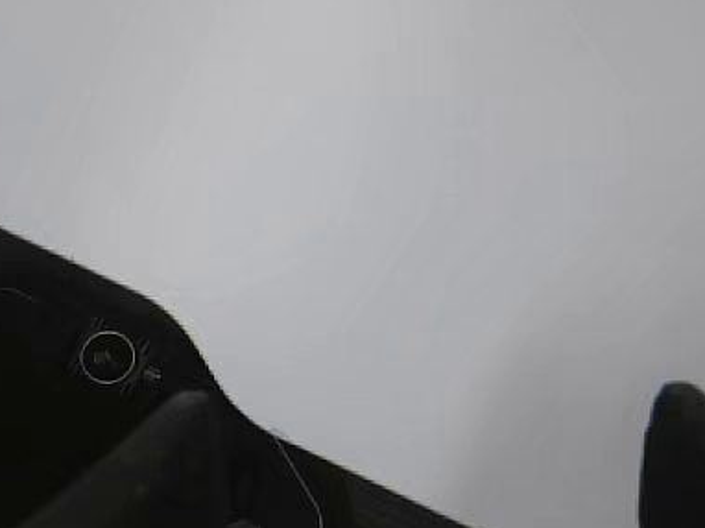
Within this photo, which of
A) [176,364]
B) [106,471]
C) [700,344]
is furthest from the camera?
[176,364]

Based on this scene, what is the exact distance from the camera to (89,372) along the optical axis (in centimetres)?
83.4

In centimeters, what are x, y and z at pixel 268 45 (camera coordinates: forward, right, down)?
(31.9, -2.9, -7.6)

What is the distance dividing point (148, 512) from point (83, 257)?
237mm

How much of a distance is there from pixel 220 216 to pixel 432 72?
89 mm

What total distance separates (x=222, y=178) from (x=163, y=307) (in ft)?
0.16

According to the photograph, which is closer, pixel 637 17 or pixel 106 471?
pixel 106 471

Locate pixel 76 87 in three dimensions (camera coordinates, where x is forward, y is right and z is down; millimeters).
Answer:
(321, -93, -60)

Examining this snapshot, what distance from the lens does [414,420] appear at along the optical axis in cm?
31.0

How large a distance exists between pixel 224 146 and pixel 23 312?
0.60 meters

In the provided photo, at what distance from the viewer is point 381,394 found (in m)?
0.31

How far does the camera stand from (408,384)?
311mm

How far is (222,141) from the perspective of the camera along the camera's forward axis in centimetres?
31.8

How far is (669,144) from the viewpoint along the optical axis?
31.0 centimetres

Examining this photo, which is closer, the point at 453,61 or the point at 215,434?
the point at 215,434

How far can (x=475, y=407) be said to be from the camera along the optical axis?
309 mm

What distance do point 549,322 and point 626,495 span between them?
6.5cm

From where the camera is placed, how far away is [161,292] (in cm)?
31.7

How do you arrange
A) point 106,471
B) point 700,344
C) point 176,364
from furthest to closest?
point 176,364, point 700,344, point 106,471

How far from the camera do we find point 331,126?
31.7 centimetres

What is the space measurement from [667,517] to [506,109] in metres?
0.22

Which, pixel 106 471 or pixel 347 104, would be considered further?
pixel 347 104

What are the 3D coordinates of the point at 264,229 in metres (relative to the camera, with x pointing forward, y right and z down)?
(0.316, -0.030, -0.012)
